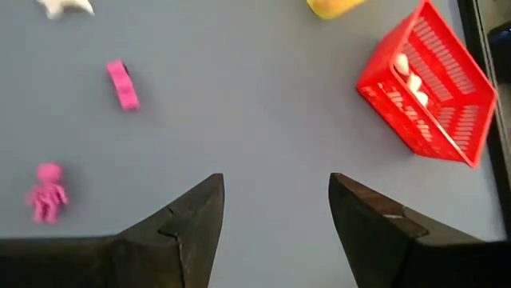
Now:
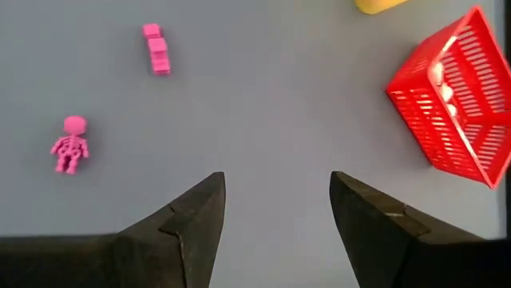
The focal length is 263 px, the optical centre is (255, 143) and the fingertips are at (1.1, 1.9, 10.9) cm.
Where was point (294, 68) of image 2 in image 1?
[263, 79]
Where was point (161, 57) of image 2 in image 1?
[127, 91]
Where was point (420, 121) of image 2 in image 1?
[393, 112]
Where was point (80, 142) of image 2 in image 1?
[56, 189]
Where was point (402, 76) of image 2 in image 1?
[369, 72]
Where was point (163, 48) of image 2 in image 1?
[128, 82]
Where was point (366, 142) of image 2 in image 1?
[346, 139]
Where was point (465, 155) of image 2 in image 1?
[443, 140]
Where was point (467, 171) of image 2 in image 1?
[447, 154]
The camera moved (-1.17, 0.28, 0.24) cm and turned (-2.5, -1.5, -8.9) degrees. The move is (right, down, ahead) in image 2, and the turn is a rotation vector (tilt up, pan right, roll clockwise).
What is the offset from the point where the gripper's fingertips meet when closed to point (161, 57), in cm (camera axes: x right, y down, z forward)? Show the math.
In image 1: (127, 91)
Lens distortion: small
With the camera's turn undone = (127, 91) rotated by (2.5, 1.5, 8.9) degrees = (144, 61)
Shift in x = 144 - 161 = -17 px
Pixels from centre = 144 - 255 = -111 px
Depth = (focal length * move right - pixels from centre * move ahead) / shift = (263 * (-1.17) - (-111) * 0.24) / (-17) = (-307.71 - (-26.64)) / (-17) = -281.07 / (-17) = 16.5 cm
Right of the camera = (x - centre x) * depth / focal length = (161 - 255) * 16.5 / 263 = -5.9 cm
Down from the camera = (y - centre y) * depth / focal length = (57 - 143) * 16.5 / 263 = -5.4 cm
Offset = (right, down, depth) - fingertips = (-5.9, -5.4, 16.5) - (1.1, 1.9, 10.9) = (-7.0, -7.3, 5.6) cm
Would the fingertips close on that exact spot? no
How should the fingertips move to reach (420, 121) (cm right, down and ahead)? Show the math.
In image 1: (393, 112)
Lens distortion: small
With the camera's turn undone = (393, 112) rotated by (2.5, 1.5, 8.9) degrees = (407, 123)
Shift in x = 407 - 420 = -13 px
Pixels from centre = 407 - 255 = 152 px
Depth = (focal length * move right - pixels from centre * move ahead) / shift = (263 * (-1.17) - 152 * 0.24) / (-13) = (-307.71 - 36.48) / (-13) = -344.19 / (-13) = 26.5 cm
Right of the camera ≈ 16.9 cm
Down from the camera ≈ -2.3 cm
Offset = (right, down, depth) - fingertips = (16.9, -2.3, 26.5) - (1.1, 1.9, 10.9) = (15.8, -4.2, 15.6) cm
Would the fingertips close on that exact spot? no
